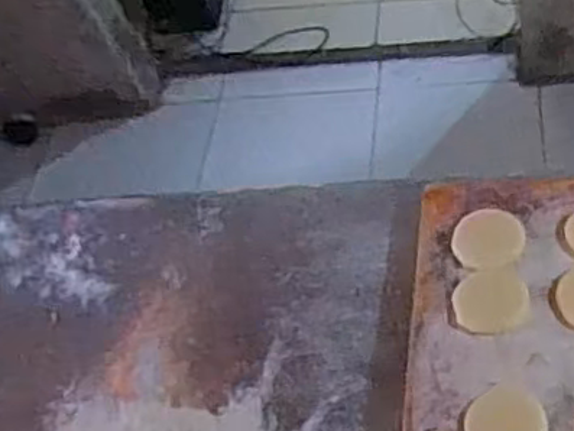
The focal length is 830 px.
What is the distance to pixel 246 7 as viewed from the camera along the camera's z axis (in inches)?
93.80

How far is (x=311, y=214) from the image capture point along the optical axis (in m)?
0.718

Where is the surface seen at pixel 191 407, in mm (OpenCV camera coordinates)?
(-62, 137, 638)

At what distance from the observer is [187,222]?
29.51 inches

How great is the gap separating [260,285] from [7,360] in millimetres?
194

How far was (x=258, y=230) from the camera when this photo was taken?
28.49 inches

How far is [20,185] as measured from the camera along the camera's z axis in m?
2.299

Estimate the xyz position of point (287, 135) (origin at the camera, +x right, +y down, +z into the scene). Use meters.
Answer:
(0.012, -0.203, 2.188)

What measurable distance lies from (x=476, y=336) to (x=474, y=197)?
126 mm

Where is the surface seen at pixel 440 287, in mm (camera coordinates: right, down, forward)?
(111, 52, 599)

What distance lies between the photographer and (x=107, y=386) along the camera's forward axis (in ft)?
2.216

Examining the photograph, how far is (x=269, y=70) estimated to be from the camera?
91.74 inches

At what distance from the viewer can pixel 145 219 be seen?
76.8 centimetres

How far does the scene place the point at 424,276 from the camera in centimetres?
60.9

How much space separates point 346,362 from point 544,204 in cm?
19.3

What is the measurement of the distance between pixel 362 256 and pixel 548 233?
15.4cm

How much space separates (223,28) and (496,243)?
1.866 metres
